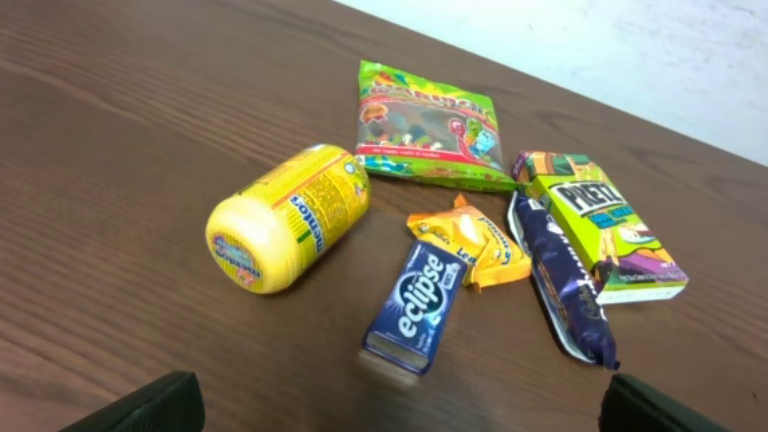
How far from the camera would you say the blue packet located at (402, 336) is in metres? -> 0.233 m
The blue packet located at (402, 336) less wide than 0.015 m? Answer yes or no. -> No
